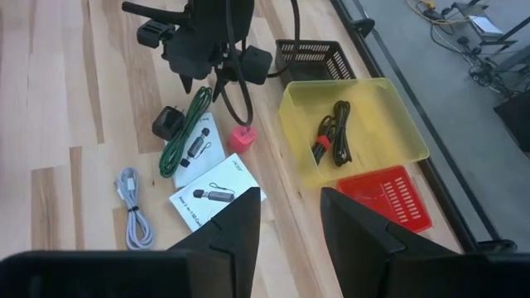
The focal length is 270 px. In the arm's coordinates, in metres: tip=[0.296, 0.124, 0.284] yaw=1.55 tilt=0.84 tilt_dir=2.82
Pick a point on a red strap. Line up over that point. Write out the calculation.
Red strap: pixel (323, 140)
Spot straight below the gripper: (205, 251)
Error right in the image ≈ 0.187 m
Error up in the image ≈ 0.190 m
Image right, in the arm's axes = (cos(yaw), sin(yaw)) = (cos(1.55), sin(1.55)) = (0.021, 1.000)
Image up, in the arm's axes = (-sin(yaw), cos(yaw)) = (-1.000, 0.021)
Move = error right * image right + error up * image up = 0.187 * (0.021, 1.000) + 0.190 * (-1.000, 0.021) = (-0.186, 0.191) m
Target = tip + move = (0.296, 0.124) + (-0.186, 0.191) = (0.110, 0.315) m
Length of the move = sqrt((-0.186)^2 + 0.191^2) = 0.267 m
Lined up before moving (within 0.02 m)? 0.267 >= 0.02, so no
